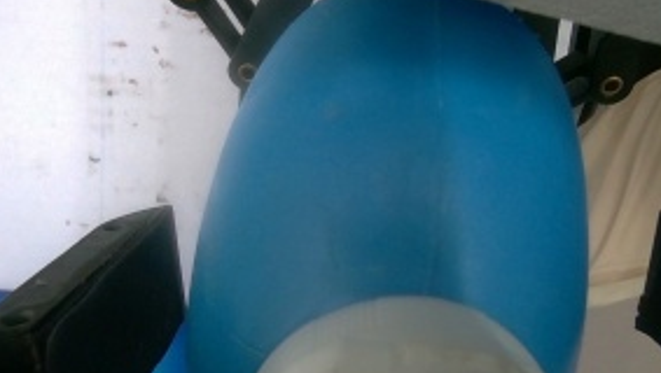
### If you measured from the camera, would pixel (64,180) or pixel (304,164) be closer?
Pixel (304,164)

### Less than 6 cm between the lens and pixel (293,199)? Write 1 for yes and 0 for no.
0

### From the camera's point of view, is pixel (78,50) or pixel (491,203) farther away?
Pixel (78,50)

### How far back from the lens is pixel (106,82) (centimetres)?
33.5 cm

### Please estimate how far pixel (491,203) lies from pixel (106,82). In centimetres, please.
31.7 cm

### Work out how far pixel (617,234) is from the camera's viewpoint. In centimetres, please.
51.6 cm

